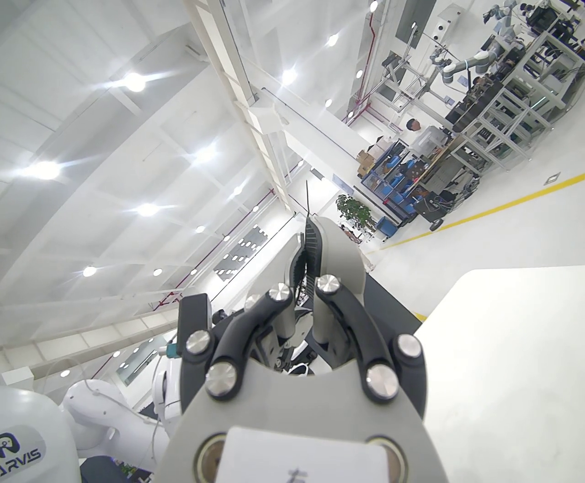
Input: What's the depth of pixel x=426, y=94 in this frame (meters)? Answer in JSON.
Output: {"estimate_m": 4.14}
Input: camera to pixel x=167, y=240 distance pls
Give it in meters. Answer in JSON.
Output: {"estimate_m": 5.28}
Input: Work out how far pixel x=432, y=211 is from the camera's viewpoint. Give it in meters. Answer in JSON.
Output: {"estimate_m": 3.95}
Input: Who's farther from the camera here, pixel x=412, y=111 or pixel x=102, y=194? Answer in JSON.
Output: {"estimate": "pixel x=412, y=111"}
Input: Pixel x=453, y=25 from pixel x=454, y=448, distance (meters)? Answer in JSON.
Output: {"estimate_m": 7.07}
